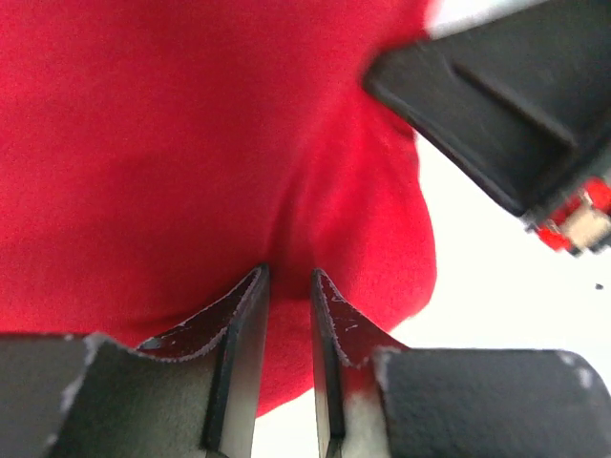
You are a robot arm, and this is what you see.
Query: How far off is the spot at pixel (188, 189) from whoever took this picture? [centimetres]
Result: 11.8 cm
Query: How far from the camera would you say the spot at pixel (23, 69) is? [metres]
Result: 0.088 m
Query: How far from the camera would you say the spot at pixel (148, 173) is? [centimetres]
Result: 11.1 cm
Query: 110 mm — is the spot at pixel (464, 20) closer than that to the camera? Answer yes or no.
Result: No
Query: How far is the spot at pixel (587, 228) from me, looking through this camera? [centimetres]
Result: 9.7 cm
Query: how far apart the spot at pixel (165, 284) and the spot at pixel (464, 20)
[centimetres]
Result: 17.0 cm
